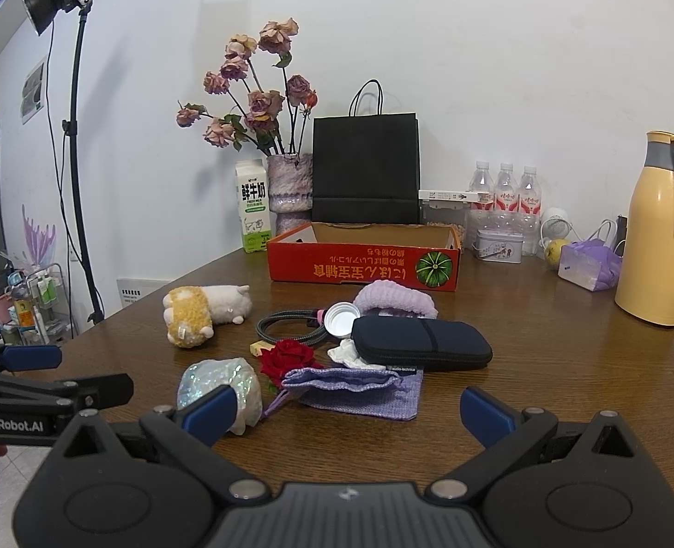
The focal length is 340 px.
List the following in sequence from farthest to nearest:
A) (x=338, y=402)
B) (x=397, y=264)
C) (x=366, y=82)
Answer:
(x=366, y=82) > (x=397, y=264) > (x=338, y=402)

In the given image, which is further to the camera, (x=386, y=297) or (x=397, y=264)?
(x=397, y=264)

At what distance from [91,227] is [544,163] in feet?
5.683

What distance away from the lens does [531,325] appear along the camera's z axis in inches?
16.08

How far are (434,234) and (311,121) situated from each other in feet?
1.519

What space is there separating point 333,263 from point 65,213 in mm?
1590

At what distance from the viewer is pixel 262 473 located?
208 mm

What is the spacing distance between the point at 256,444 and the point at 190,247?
101.9 cm

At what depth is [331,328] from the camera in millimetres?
382

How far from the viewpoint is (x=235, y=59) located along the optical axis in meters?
0.636

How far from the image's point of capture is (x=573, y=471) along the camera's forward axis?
0.047m

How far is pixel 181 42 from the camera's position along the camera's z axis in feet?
2.990

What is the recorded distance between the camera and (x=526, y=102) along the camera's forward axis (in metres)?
0.701

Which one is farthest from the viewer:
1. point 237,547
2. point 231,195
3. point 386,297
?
point 231,195

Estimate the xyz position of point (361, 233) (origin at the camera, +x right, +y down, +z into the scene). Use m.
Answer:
(0.055, -0.093, 0.778)

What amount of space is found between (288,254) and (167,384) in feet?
1.065

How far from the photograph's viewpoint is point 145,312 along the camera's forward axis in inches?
19.84

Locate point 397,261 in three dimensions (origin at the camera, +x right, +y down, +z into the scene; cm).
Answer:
(9.6, -2.0, 54.2)

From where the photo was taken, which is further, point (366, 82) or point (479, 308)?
point (366, 82)

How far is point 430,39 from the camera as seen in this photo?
2.374 ft

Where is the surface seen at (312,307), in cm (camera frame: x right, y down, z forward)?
(-3.6, 4.9, 49.3)

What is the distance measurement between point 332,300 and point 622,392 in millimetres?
413

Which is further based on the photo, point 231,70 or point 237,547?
point 231,70
